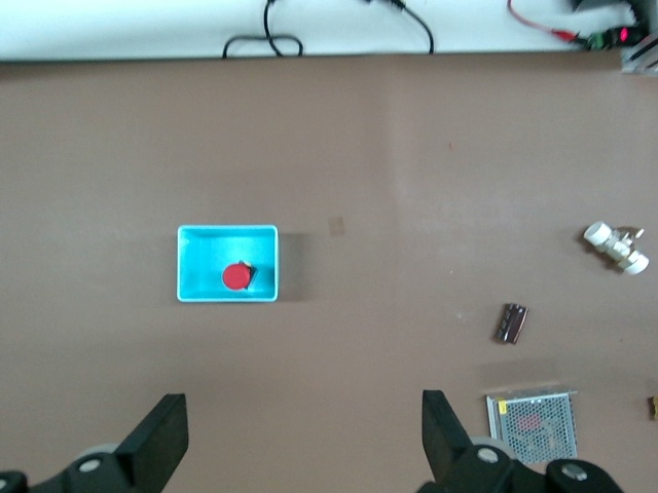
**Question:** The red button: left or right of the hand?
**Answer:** left

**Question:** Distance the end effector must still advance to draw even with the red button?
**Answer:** about 39.3 cm

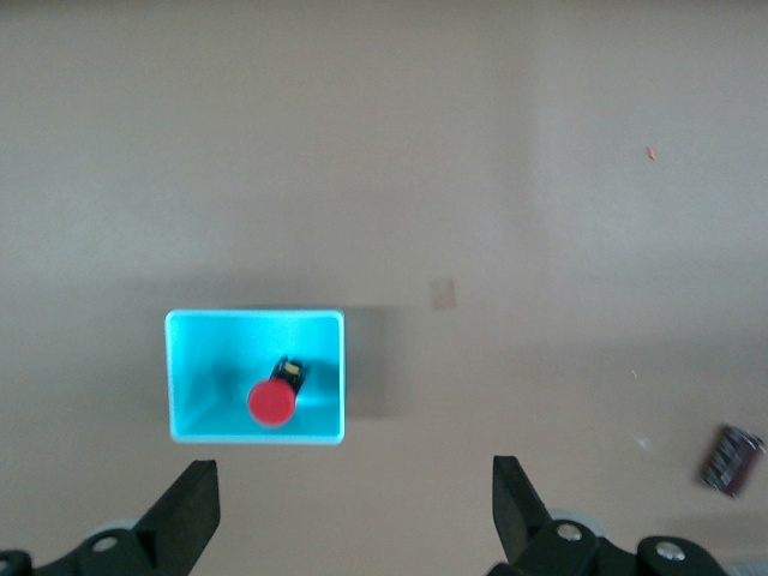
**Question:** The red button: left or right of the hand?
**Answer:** left

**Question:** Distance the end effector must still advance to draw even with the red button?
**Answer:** about 20.0 cm

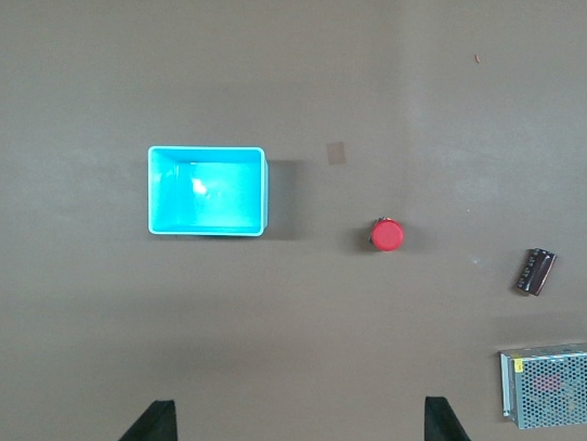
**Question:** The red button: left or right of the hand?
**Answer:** right

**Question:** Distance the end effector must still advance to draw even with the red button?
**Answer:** about 35.1 cm

